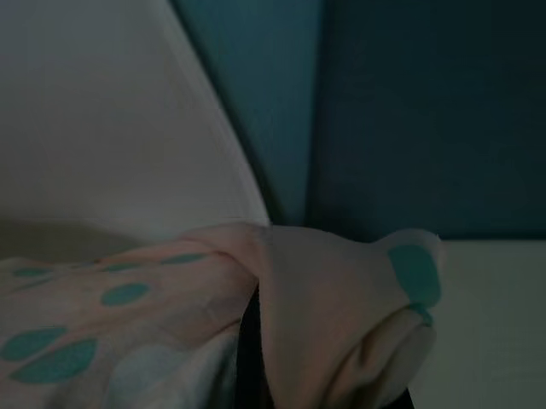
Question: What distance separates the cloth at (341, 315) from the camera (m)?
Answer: 0.069 m

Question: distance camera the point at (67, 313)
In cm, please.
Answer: 11.0 cm

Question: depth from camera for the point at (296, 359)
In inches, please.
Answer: 2.5 in

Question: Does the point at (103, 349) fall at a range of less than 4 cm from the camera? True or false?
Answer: false

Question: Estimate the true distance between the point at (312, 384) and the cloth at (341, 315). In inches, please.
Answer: 0.6 in

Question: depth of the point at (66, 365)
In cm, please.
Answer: 8.8 cm

